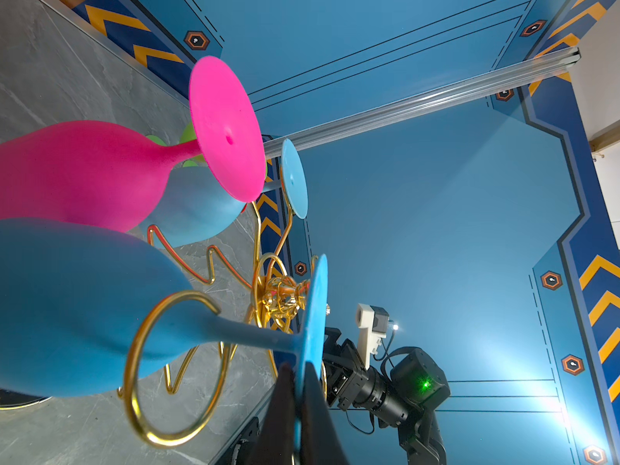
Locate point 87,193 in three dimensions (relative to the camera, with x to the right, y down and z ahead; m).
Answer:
(-0.134, -0.022, 0.150)

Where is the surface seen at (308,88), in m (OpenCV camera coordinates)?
(-0.006, -0.355, 0.683)

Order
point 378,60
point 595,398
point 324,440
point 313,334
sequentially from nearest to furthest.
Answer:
point 324,440, point 313,334, point 378,60, point 595,398

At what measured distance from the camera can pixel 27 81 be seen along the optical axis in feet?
0.990

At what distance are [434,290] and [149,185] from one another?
2.615ft

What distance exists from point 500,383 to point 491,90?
754 mm

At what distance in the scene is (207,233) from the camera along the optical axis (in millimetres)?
276

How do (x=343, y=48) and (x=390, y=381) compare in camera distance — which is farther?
(x=343, y=48)

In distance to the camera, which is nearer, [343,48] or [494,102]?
[343,48]

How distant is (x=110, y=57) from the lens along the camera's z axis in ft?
1.371

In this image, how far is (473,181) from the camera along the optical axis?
30.51 inches

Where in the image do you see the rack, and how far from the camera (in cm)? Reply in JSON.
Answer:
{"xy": [280, 299], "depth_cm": 19.8}

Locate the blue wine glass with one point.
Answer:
(36, 307)

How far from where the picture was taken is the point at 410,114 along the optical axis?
0.818 m

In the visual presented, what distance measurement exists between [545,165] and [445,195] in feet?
0.809

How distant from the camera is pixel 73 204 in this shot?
0.492 ft

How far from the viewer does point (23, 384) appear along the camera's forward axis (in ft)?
0.303

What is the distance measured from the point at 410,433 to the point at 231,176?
0.472m

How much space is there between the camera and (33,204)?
151mm
